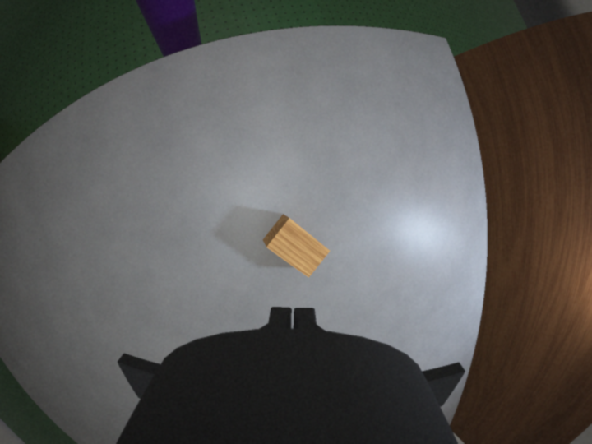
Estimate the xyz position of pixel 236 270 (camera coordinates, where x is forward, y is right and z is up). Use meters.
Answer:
(0.236, -0.062, -0.050)

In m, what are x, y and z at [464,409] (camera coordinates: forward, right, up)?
(0.635, 0.765, -0.847)

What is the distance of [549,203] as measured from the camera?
283 millimetres

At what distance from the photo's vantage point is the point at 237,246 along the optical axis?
233 mm

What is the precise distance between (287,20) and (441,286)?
1.168 metres

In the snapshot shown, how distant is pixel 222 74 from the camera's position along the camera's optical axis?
0.656 feet

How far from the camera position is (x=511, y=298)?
0.424m

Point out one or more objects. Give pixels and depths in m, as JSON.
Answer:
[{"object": "block", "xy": [295, 246], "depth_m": 0.218}]

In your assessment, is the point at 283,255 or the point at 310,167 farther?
the point at 310,167

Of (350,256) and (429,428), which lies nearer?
(429,428)

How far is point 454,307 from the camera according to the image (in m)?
0.348

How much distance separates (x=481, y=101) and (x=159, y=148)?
2.005 feet

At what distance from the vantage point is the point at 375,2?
2.900ft

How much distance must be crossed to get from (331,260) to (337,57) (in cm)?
23.7

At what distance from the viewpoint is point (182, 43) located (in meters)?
0.315

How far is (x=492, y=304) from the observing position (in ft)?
1.625

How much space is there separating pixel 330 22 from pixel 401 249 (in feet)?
3.785

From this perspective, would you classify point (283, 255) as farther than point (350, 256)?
No
